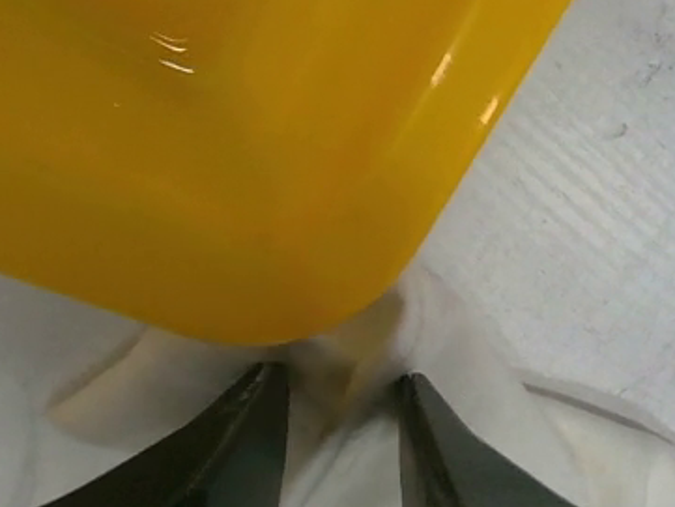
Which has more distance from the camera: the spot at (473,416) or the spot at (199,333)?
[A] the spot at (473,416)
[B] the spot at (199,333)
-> A
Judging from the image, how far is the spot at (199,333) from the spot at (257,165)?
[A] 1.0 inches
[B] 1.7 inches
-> A
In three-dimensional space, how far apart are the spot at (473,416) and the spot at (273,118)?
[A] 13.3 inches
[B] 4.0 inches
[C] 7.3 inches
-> B
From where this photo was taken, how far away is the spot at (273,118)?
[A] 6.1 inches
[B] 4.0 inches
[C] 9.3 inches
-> B
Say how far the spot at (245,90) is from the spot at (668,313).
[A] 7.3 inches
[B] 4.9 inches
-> B
